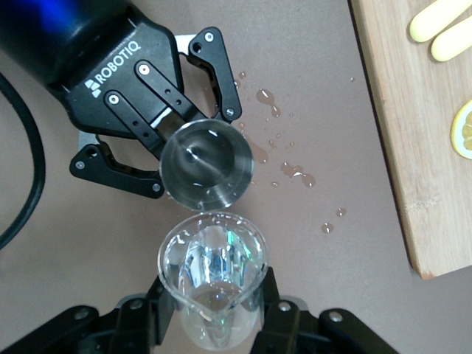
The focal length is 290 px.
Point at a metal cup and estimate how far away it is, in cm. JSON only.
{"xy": [206, 171], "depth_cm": 14.0}
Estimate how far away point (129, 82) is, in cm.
15.7
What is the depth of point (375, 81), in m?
0.246
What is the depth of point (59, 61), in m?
0.135
